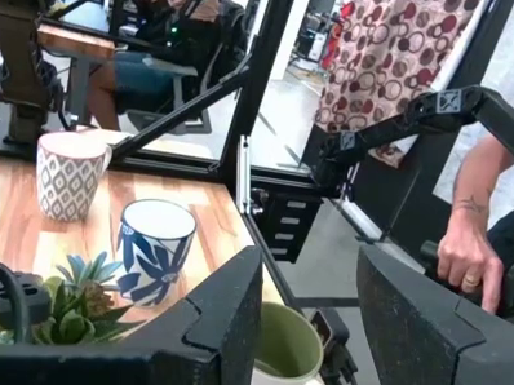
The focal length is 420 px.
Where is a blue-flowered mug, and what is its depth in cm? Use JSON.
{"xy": [159, 226], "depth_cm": 46.8}
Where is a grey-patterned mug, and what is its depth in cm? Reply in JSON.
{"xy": [72, 155], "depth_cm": 54.2}
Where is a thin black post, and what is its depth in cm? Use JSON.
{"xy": [273, 21], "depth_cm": 72.3}
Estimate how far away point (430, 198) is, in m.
2.510
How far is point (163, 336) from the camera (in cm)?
6.1
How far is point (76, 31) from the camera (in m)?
1.710
